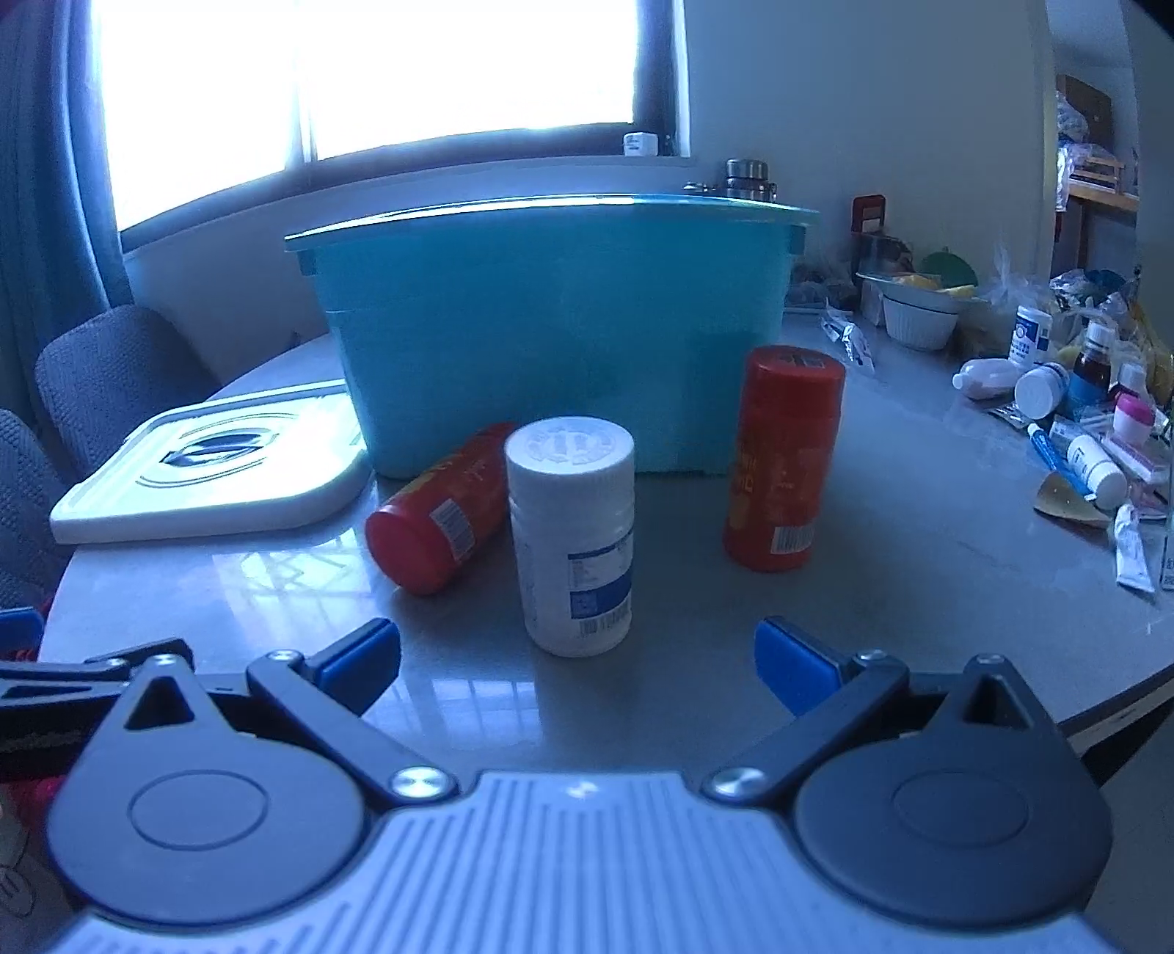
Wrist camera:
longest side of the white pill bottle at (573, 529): 0.099 m
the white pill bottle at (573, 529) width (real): 0.045 m
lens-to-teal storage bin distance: 0.286 m
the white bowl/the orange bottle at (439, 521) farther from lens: the white bowl
